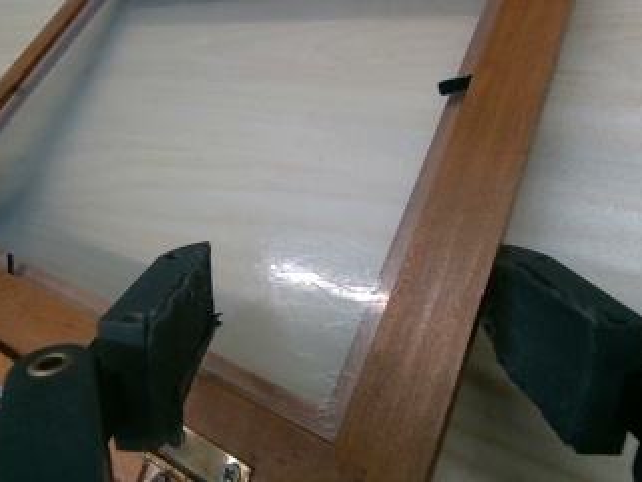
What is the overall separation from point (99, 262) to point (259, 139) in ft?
0.301

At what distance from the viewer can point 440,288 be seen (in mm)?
92

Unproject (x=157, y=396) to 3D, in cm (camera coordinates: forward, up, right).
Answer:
(6.6, -2.4, -2.5)

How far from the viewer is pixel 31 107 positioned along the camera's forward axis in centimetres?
26.3

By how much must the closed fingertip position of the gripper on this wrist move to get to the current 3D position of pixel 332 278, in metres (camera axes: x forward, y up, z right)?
(0.035, -0.006, -0.002)

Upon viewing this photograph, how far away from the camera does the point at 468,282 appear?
9.1cm

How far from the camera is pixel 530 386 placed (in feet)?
0.260

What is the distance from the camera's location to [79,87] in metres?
0.249

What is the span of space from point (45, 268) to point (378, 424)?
0.627 feet

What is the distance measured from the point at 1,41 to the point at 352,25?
288 mm

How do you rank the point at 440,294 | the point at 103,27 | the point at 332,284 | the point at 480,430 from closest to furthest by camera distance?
the point at 440,294 < the point at 480,430 < the point at 332,284 < the point at 103,27

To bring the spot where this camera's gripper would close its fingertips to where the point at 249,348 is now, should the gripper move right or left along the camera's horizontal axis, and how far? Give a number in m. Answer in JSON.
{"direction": "left", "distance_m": 0.031}

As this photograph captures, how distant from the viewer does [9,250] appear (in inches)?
8.77

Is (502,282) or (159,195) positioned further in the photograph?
(159,195)

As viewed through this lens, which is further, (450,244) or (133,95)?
(133,95)

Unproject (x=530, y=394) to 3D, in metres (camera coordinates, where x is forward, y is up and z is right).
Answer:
(0.079, -0.028, 0.038)

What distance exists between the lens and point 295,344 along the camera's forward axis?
0.144 metres

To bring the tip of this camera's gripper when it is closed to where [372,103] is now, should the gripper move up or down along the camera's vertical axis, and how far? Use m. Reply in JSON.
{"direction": "up", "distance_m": 0.058}

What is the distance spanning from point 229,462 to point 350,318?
6.3 centimetres

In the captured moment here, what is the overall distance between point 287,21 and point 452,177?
13.4 cm

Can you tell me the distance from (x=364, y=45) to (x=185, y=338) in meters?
0.143

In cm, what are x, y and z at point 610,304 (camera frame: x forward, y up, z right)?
(6.8, -1.0, 4.5)

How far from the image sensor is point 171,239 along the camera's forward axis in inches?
7.11

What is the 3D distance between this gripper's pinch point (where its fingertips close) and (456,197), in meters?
0.032

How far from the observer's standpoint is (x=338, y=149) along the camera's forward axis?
0.536 feet

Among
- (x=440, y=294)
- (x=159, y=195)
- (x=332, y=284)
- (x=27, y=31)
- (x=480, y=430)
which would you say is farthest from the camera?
(x=27, y=31)

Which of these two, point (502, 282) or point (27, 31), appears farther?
point (27, 31)
